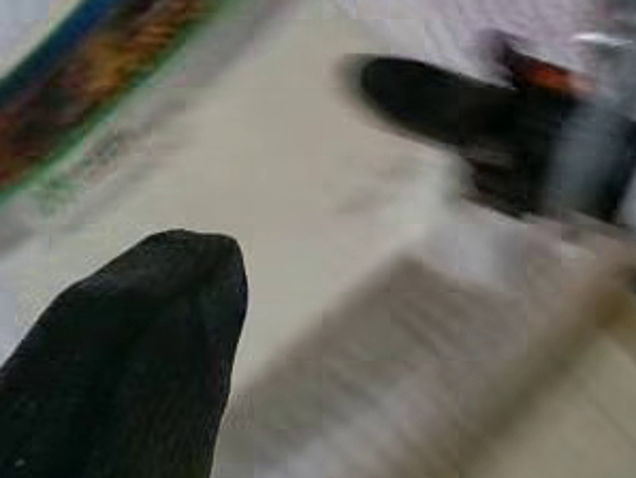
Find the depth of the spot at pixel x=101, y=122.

roughly 51.2 cm

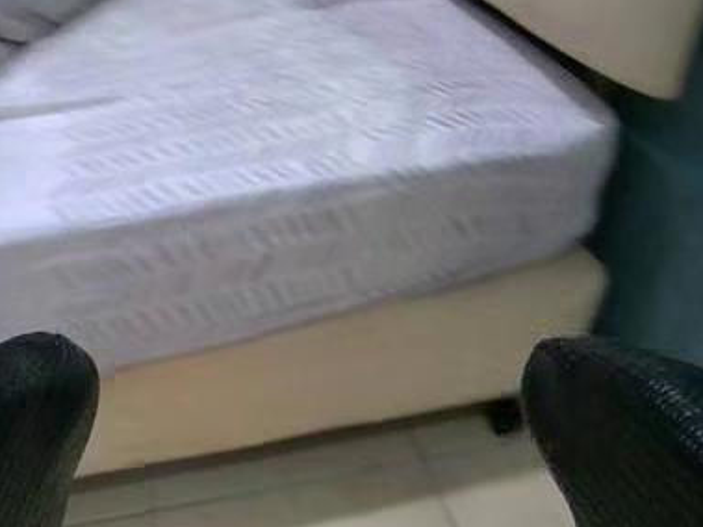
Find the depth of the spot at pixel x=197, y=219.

roughly 75.4 cm

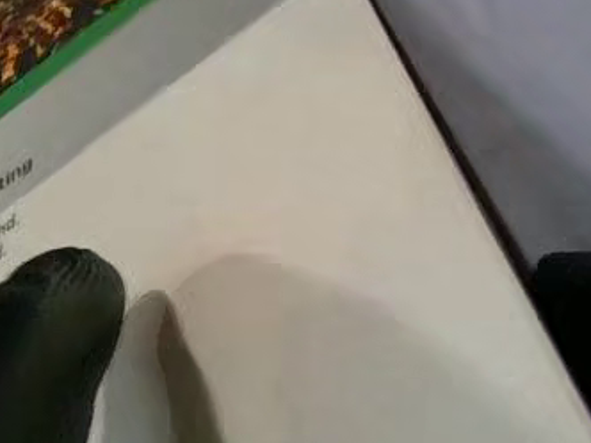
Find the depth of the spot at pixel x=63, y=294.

roughly 8.3 cm

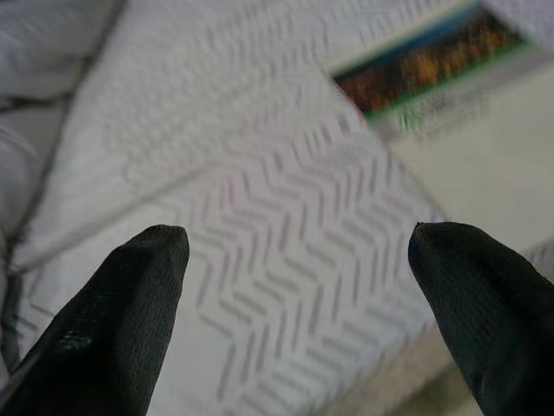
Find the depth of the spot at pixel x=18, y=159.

roughly 39.9 cm

